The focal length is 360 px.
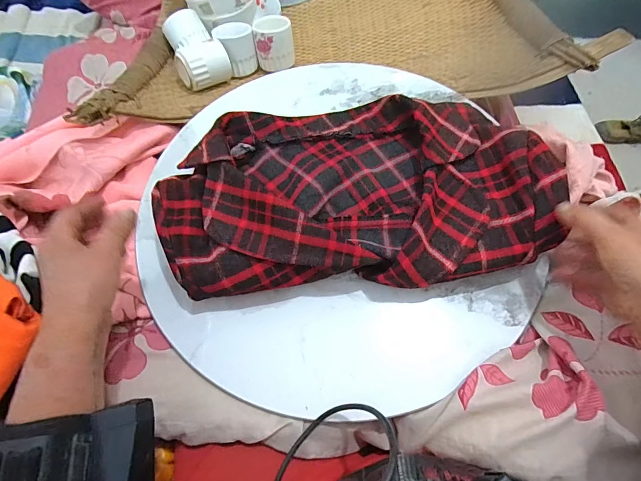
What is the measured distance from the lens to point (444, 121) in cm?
41.3

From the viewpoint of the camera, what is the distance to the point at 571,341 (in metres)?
0.336

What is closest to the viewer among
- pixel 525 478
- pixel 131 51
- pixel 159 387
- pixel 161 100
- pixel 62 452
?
pixel 62 452

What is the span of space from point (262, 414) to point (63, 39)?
1.089 metres

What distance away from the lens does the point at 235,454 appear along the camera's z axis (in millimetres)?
335

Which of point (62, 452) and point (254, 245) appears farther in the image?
point (254, 245)

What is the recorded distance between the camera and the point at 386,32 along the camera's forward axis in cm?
66.7

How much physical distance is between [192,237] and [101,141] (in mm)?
250

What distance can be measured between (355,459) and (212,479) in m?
0.141

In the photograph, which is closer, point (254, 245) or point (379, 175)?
point (254, 245)

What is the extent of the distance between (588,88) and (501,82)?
1.312 metres

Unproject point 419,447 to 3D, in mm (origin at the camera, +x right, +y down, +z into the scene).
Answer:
(92, 191, 330)

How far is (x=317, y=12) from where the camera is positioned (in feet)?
2.373

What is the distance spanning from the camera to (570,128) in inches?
27.38

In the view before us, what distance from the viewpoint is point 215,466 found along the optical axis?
335 millimetres

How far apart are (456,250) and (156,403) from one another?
33.0cm

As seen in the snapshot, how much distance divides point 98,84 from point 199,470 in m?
0.618

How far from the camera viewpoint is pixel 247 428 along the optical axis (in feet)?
1.088

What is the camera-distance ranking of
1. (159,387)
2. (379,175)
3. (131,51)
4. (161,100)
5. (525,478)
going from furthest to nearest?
(131,51), (161,100), (379,175), (159,387), (525,478)

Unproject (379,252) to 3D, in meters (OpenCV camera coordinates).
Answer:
(0.059, 0.012, 0.357)

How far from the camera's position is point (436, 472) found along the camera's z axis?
10.42 inches

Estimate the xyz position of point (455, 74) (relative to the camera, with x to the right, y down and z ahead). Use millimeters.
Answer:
(209, -258, 553)

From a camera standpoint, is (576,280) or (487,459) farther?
(576,280)
